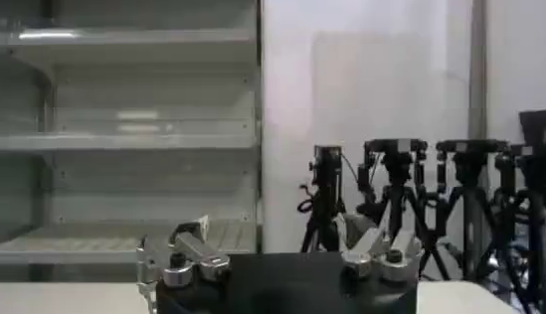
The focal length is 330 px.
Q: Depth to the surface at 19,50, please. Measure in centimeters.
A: 112.7 centimeters
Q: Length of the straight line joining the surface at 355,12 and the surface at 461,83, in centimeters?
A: 64.5 centimeters
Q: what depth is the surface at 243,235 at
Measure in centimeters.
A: 120.8 centimeters
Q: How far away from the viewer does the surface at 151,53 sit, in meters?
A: 1.199 meters
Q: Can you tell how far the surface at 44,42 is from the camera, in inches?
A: 41.9 inches
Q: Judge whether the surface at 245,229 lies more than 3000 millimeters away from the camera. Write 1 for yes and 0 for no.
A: 0
